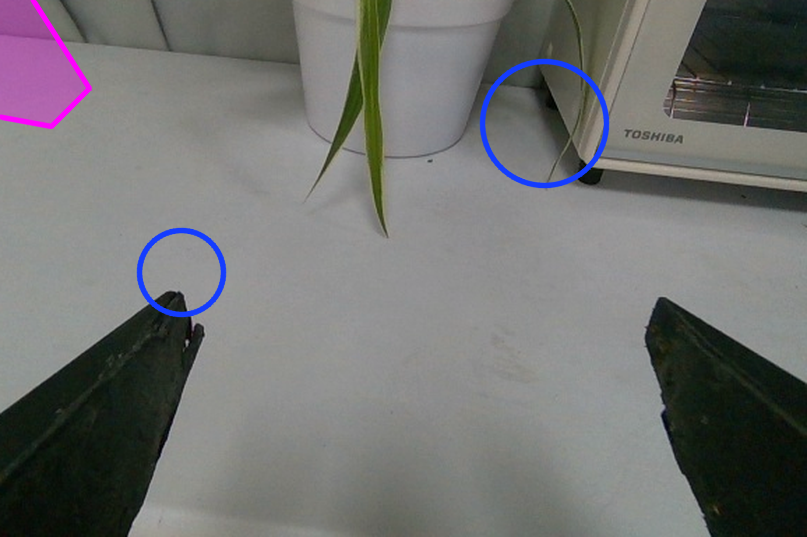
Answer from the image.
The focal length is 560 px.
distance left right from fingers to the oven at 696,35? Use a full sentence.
The lateral move that lines the hand up with the oven at 696,35 is 0.197 m right.

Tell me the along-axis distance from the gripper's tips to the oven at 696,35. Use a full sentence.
Counting only the direction the gripper points, the oven at 696,35 is ahead of the jaw tips by 0.268 m.

